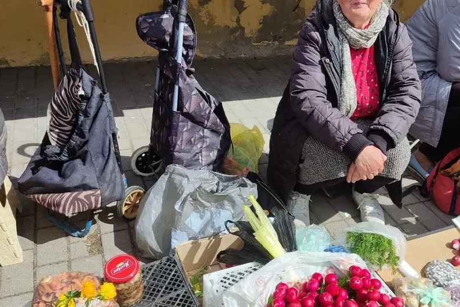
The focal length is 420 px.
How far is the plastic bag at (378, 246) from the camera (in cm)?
243.6
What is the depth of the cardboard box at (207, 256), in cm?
240.4
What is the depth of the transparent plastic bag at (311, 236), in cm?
254.7
